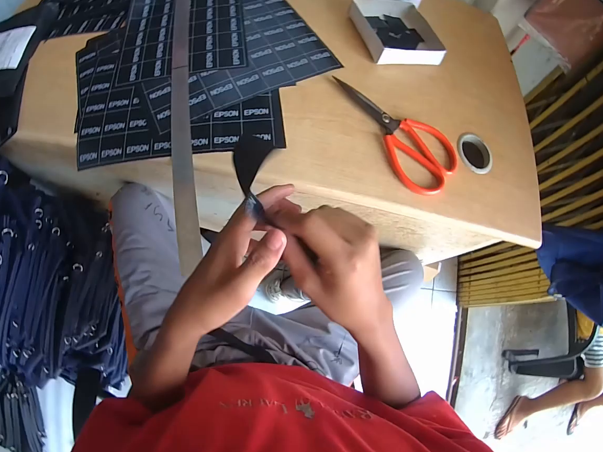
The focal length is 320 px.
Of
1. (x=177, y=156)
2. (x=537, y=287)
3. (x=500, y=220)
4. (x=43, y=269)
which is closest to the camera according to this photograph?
(x=177, y=156)

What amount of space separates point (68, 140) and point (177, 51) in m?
0.213

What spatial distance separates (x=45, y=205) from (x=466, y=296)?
1408 millimetres

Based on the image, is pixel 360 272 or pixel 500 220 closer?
pixel 360 272

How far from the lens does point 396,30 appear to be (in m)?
0.477

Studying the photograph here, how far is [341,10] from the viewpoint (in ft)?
1.541

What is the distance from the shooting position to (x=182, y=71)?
1.332 feet

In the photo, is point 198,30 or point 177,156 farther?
point 198,30

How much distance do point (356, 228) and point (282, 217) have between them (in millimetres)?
59

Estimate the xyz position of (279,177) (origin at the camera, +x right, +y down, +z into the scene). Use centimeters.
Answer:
(-2.6, -5.8, 38.2)

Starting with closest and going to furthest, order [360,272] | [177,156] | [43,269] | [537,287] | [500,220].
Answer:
[360,272]
[177,156]
[500,220]
[43,269]
[537,287]

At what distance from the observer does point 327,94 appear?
423mm

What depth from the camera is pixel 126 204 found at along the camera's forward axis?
0.565m

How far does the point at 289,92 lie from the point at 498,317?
4.263 feet

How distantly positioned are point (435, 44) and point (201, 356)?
0.672m

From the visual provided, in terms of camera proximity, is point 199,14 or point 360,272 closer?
point 360,272

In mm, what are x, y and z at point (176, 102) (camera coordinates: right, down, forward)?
(-170, -168, 392)

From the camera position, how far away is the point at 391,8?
1.551ft

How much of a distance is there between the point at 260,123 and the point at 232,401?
12.98 inches

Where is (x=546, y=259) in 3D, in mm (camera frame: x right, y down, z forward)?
(599, 88, 615)

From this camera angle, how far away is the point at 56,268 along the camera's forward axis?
0.625 metres

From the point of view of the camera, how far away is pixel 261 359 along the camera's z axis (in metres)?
0.498

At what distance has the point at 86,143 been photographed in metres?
0.365
